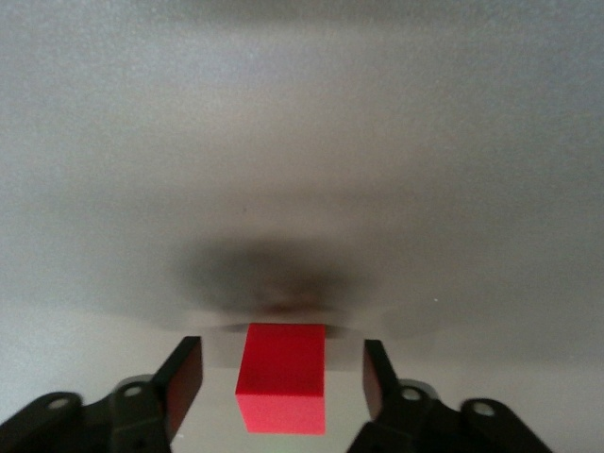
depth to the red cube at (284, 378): 13.2 cm
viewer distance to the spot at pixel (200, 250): 13.5 cm
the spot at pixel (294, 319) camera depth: 15.9 cm
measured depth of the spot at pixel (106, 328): 16.7 cm
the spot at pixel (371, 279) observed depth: 13.9 cm
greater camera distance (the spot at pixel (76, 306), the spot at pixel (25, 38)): the spot at pixel (76, 306)
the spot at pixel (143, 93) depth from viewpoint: 10.0 cm
